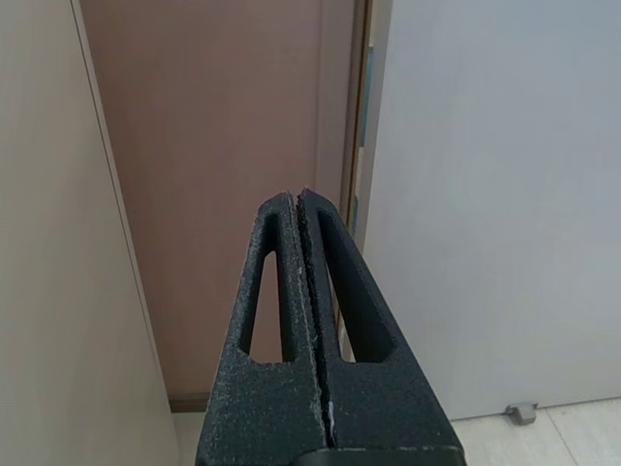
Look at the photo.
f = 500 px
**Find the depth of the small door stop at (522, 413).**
91.4cm

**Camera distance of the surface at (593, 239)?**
71.4cm

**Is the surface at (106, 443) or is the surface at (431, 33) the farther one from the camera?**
the surface at (431, 33)

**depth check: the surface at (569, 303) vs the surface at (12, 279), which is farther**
the surface at (569, 303)

